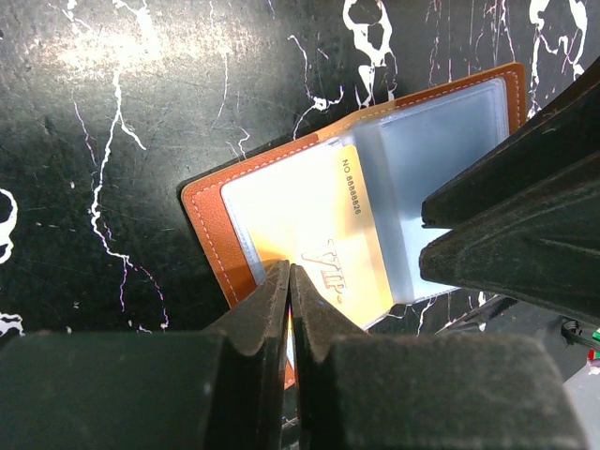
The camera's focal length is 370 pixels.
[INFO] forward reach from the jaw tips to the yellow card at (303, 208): 1.9 cm
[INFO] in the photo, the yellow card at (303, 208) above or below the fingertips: above
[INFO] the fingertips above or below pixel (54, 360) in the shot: above
